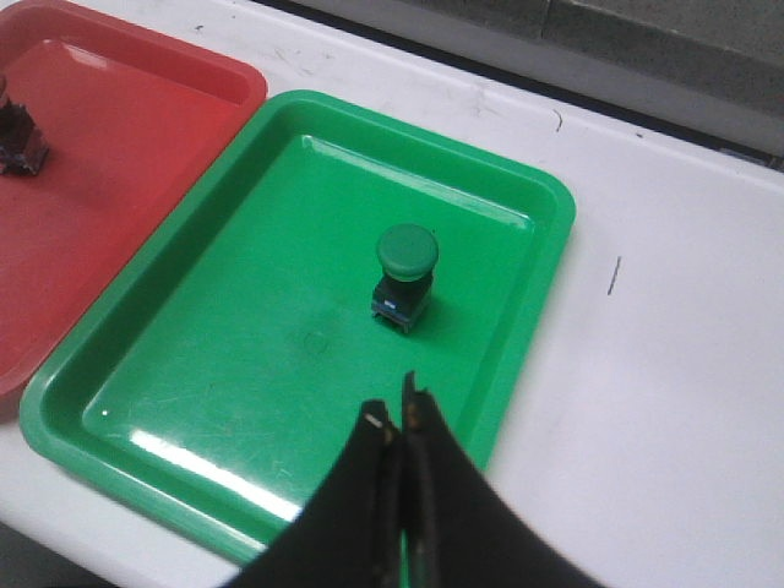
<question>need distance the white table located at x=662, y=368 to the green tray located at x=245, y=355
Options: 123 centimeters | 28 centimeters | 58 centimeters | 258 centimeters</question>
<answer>28 centimeters</answer>
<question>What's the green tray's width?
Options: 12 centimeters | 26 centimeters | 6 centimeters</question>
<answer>26 centimeters</answer>
